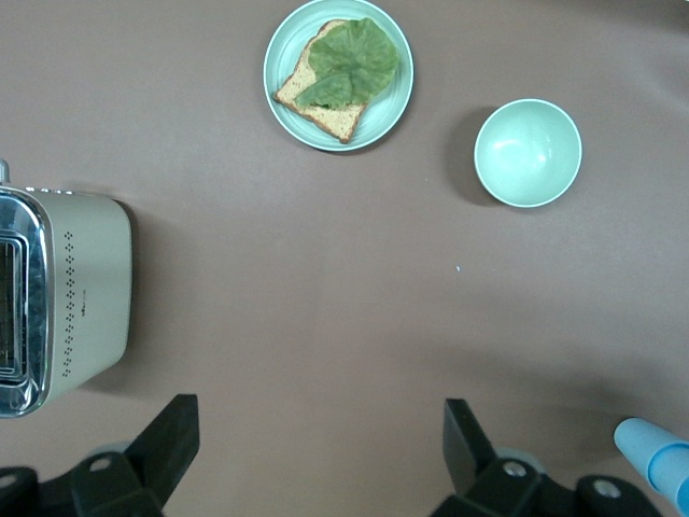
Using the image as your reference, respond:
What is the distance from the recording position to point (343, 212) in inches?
23.36

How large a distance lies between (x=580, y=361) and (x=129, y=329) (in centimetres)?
66.8

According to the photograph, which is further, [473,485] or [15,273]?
[15,273]

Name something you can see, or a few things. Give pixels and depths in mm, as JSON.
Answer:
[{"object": "toaster", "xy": [81, 291], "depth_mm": 495}]

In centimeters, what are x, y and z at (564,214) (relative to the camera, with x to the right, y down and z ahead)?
(30.5, -6.8, 58.3)

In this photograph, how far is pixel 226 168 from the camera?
1.943 ft

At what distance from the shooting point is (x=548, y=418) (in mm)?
614

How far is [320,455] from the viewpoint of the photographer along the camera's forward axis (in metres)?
0.633

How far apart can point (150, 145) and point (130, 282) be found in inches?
7.79

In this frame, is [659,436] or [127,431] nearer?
[659,436]

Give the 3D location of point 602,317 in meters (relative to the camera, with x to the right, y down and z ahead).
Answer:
(0.366, 0.078, 0.596)

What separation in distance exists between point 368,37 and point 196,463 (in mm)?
668

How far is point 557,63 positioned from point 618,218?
230 millimetres

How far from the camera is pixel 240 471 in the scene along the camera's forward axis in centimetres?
64.0

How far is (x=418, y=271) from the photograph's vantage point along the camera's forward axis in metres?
0.598

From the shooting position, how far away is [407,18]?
56.3 centimetres

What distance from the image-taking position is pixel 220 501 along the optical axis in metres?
0.646

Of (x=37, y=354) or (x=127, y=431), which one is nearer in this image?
(x=37, y=354)
